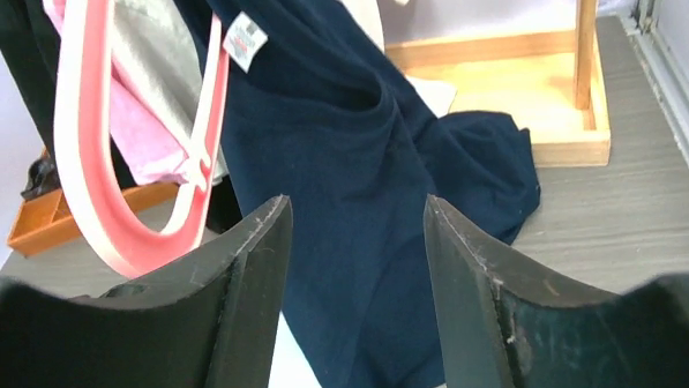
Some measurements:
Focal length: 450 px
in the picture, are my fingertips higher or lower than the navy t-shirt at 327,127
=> lower
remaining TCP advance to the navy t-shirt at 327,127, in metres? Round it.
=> 0.16 metres
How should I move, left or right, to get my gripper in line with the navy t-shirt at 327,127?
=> left
